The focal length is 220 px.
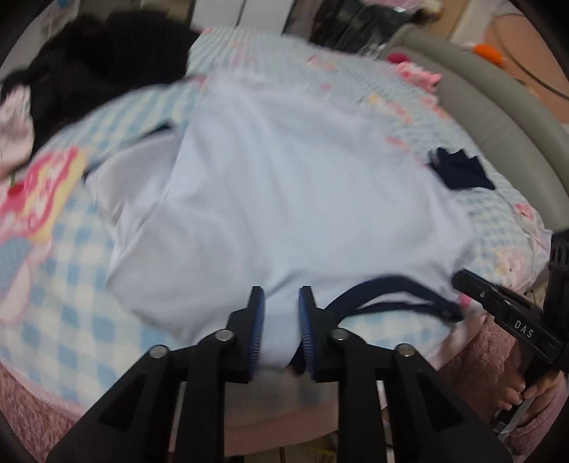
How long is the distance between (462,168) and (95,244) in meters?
0.633

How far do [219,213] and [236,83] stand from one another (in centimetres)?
23.1

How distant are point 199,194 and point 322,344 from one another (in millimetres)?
123

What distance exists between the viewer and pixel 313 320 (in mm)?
93

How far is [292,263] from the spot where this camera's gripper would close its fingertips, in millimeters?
24

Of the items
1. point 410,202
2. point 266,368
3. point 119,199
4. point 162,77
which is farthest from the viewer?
point 162,77

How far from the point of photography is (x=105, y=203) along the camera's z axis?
0.417 ft

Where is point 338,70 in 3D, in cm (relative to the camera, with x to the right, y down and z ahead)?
(22.8, -63.5, 64.4)

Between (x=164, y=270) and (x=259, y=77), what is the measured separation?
1.455 feet

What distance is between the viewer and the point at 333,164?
0.211 metres

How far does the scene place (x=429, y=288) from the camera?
0.166 m

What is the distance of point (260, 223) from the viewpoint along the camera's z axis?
15.3cm

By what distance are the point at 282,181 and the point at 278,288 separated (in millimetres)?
87

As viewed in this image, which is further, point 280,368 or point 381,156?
point 381,156

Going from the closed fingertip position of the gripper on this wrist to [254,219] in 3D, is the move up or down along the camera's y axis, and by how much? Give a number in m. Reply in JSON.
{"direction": "up", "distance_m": 0.046}

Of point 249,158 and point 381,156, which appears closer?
point 249,158

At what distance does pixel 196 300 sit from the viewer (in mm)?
113

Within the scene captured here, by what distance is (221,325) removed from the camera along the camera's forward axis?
0.364 ft

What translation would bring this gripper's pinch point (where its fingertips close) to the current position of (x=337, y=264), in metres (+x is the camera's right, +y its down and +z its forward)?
(0.043, -0.014, 0.026)

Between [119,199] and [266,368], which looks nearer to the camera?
[266,368]

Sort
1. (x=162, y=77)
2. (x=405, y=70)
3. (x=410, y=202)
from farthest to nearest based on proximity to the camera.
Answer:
(x=405, y=70) → (x=162, y=77) → (x=410, y=202)

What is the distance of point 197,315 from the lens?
10.9cm

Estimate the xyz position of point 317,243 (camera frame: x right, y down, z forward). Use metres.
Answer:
(0.028, 0.005, 0.160)

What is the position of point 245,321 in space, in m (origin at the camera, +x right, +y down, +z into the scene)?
(-0.015, 0.037, 0.089)

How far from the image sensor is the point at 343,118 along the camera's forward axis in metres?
0.331

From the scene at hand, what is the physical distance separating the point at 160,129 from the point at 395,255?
24.7cm

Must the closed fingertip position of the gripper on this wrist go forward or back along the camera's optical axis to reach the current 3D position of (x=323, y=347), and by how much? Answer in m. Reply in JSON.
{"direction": "back", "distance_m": 0.055}
